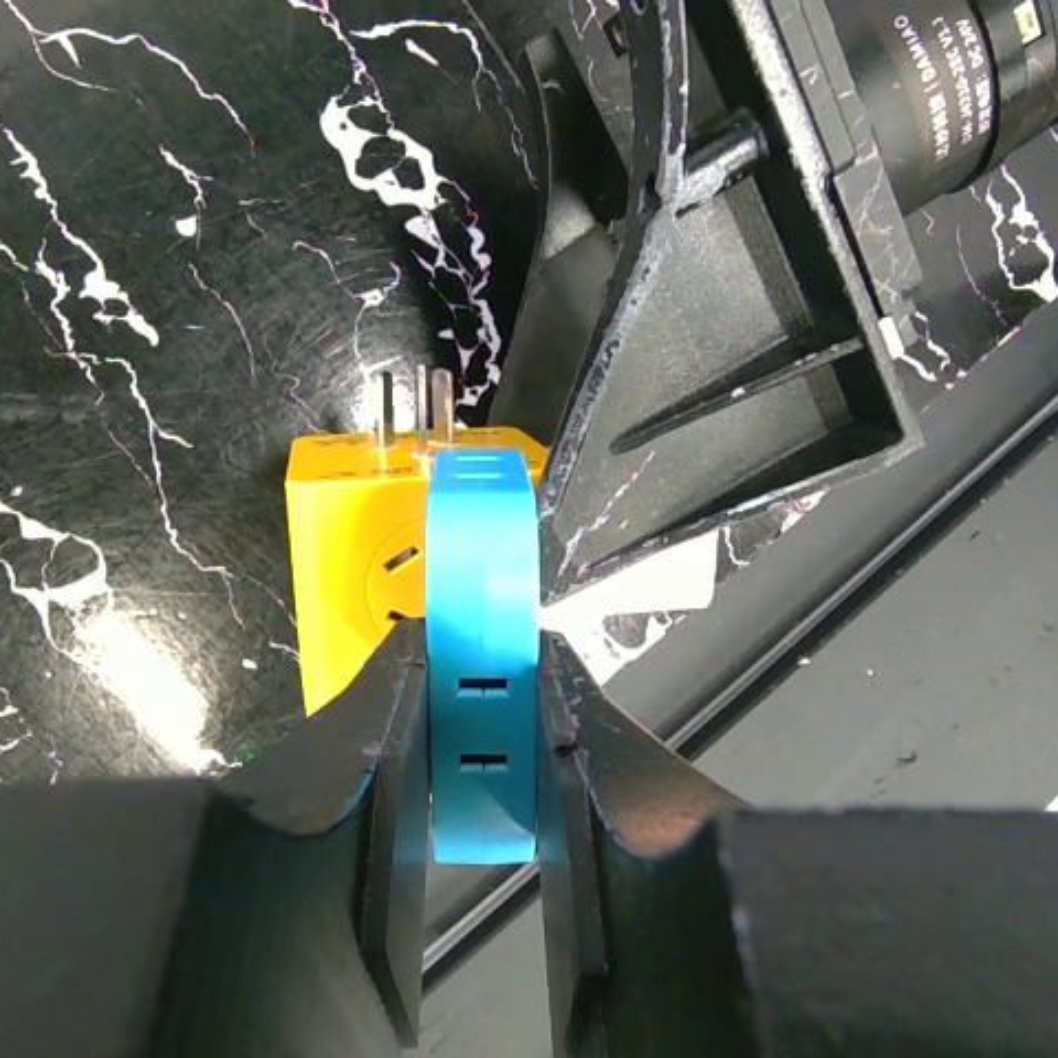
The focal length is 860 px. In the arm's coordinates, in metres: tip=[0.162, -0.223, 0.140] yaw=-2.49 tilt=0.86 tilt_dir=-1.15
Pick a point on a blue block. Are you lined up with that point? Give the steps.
Blue block: at (483, 523)
Going straight down, the gripper lands at: (488, 648)
Error right in the picture ≈ -0.007 m
Error up in the picture ≈ 0.022 m
Picture right, in the arm's axes = (cos(yaw), sin(yaw)) = (cos(-2.49), sin(-2.49)) = (-0.795, -0.606)
Picture up, in the arm's axes = (-sin(yaw), cos(yaw)) = (0.606, -0.795)
Move = error right * picture right + error up * picture up = -0.007 * (-0.795, -0.606) + 0.022 * (0.606, -0.795) = (0.019, -0.013) m
Target = tip + move = (0.162, -0.223) + (0.019, -0.013) = (0.181, -0.236) m
Distance to move = sqrt(0.019^2 + (-0.013)^2) = 0.023 m
Lined up (within 0.02 m)? 0.023 >= 0.02, so no
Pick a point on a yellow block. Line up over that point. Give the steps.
Yellow block: at (355, 494)
Going straight down, the gripper lands at: (488, 648)
Error right in the picture ≈ -0.020 m
Error up in the picture ≈ 0.027 m
Picture right, in the arm's axes = (cos(yaw), sin(yaw)) = (cos(-2.49), sin(-2.49)) = (-0.795, -0.606)
Picture up, in the arm's axes = (-sin(yaw), cos(yaw)) = (0.606, -0.795)
Move = error right * picture right + error up * picture up = -0.020 * (-0.795, -0.606) + 0.027 * (0.606, -0.795) = (0.032, -0.009) m
Target = tip + move = (0.162, -0.223) + (0.032, -0.009) = (0.194, -0.232) m
Distance to move = sqrt(0.032^2 + (-0.009)^2) = 0.033 m
Lined up to begin with (within 0.02 m)? 0.033 >= 0.02, so no
